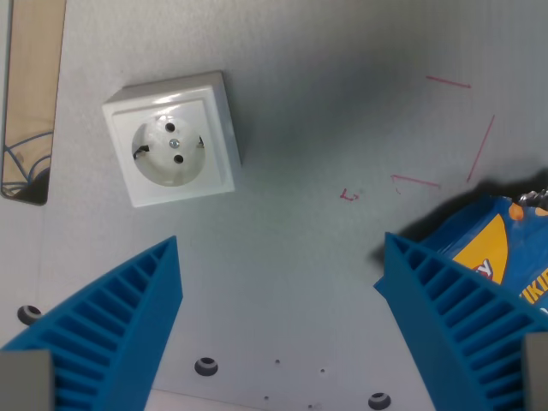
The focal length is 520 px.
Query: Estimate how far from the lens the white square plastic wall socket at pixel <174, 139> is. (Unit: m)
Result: 0.295
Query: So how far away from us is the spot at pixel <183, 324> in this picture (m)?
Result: 0.395
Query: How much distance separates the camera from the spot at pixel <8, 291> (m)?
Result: 0.379
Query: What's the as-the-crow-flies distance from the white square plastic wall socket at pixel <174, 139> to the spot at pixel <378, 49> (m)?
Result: 0.133
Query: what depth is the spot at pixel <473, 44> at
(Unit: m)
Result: 0.313
